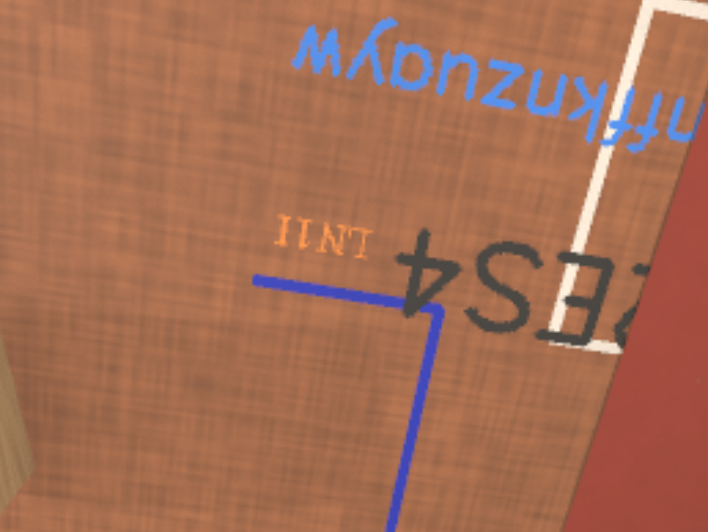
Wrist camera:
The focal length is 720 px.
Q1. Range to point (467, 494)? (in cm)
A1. 23.0 centimeters

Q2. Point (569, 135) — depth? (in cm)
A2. 20.1 centimeters

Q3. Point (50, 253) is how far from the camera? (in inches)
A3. 8.2 inches

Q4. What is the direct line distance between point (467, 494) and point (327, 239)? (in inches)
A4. 3.8 inches

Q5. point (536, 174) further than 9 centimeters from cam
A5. yes

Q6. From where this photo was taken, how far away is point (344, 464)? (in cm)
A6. 22.6 centimeters

